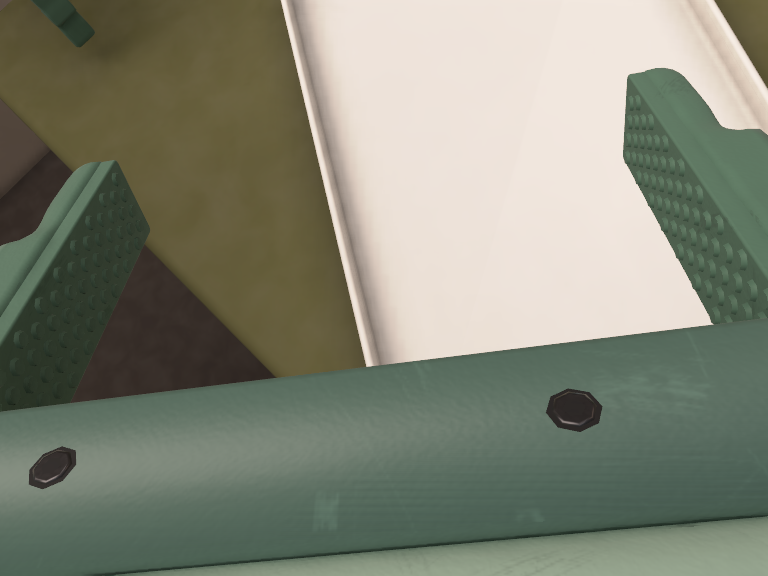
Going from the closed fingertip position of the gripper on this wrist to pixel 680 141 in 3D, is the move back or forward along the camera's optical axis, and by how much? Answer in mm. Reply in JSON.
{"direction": "back", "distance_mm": 36}

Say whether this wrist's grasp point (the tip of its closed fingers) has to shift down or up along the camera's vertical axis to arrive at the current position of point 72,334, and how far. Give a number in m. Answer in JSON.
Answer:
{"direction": "down", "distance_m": 0.038}

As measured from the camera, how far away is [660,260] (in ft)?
1.33

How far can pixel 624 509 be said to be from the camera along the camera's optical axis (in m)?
0.05

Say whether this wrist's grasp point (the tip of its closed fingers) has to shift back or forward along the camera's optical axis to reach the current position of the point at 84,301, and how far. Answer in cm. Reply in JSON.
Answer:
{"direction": "back", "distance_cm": 2.0}

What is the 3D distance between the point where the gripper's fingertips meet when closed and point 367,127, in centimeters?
35.4

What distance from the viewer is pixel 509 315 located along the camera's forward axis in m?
0.42

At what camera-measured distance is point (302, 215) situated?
48.5cm

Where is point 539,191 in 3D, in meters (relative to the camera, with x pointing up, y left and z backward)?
(0.064, -0.102, -0.441)

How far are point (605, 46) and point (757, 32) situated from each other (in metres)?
0.10

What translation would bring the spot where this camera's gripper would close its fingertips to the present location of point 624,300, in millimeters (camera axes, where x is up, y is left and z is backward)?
(-37, -148, -252)

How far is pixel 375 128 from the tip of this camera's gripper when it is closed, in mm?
352

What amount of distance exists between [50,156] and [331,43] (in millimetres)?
1317

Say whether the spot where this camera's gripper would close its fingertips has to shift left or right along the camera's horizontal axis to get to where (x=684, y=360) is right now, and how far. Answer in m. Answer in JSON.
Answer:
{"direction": "right", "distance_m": 0.031}

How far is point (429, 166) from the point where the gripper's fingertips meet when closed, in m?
0.33

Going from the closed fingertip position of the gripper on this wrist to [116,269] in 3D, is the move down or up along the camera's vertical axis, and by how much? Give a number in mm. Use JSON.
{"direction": "down", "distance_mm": 25}

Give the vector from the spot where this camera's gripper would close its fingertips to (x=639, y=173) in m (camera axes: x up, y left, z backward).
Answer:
(-0.006, -0.056, 0.013)

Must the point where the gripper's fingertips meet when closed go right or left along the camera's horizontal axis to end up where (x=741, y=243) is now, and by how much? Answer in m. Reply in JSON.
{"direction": "right", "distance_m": 0.053}

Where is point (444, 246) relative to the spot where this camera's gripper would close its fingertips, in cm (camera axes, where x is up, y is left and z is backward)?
(-0.2, -4.3, -29.3)

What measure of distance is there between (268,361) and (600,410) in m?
0.41
